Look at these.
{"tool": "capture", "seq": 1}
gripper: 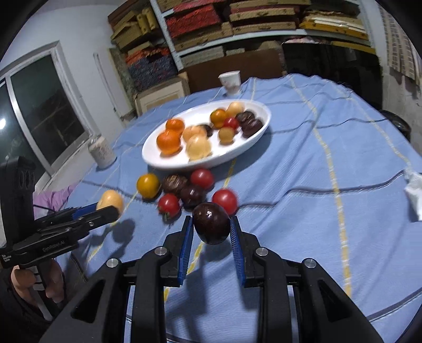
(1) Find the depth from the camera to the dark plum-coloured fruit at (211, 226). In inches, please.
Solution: 4.3
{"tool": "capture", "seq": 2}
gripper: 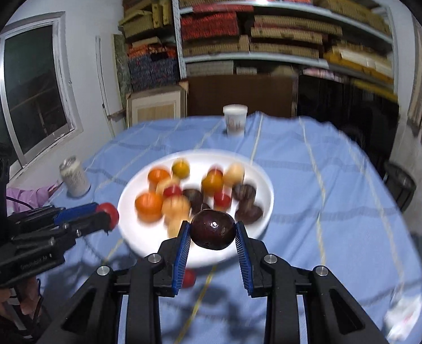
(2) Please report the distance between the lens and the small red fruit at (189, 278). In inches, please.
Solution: 6.8
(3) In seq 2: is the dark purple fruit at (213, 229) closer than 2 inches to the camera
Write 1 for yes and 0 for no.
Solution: 0
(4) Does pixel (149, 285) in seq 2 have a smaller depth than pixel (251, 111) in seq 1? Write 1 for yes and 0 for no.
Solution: 1
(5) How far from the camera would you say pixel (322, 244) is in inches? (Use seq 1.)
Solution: 4.6
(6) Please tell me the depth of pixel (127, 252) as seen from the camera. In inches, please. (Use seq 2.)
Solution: 8.8
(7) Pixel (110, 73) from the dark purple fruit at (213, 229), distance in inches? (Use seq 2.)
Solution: 68.6
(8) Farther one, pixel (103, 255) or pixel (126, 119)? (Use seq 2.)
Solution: pixel (126, 119)
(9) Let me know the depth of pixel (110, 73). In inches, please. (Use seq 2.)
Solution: 48.3
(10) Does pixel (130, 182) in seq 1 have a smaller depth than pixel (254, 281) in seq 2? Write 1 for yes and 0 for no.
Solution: 0
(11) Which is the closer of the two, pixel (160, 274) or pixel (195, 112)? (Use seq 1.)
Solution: pixel (160, 274)
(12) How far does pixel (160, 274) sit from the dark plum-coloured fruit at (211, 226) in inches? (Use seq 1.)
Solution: 2.1
